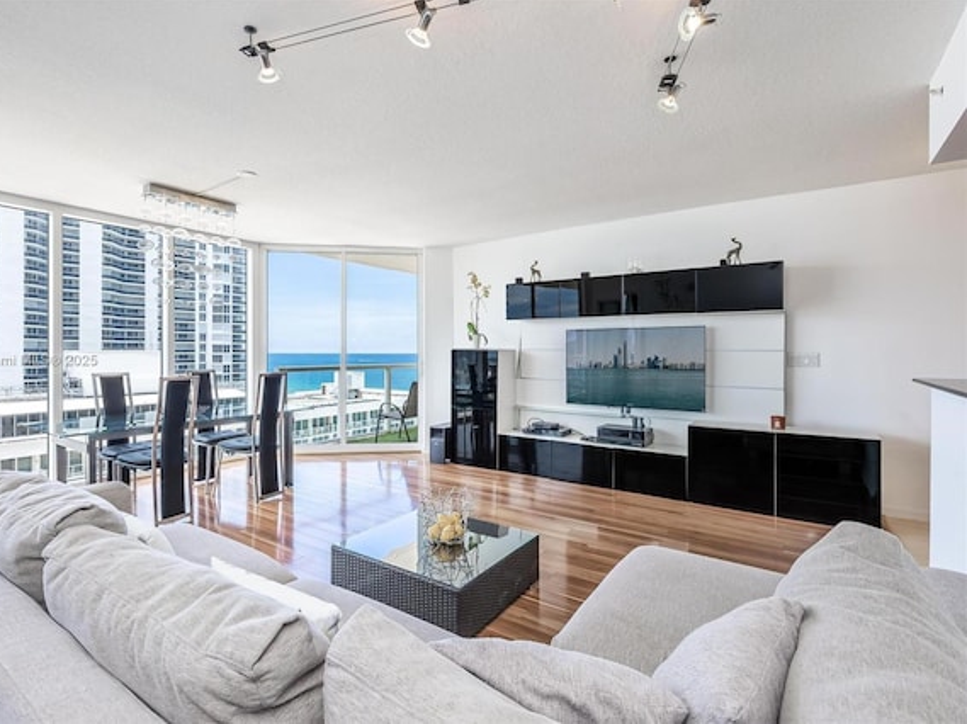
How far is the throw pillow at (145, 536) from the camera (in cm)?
151.0
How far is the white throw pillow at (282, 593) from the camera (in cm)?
115.0
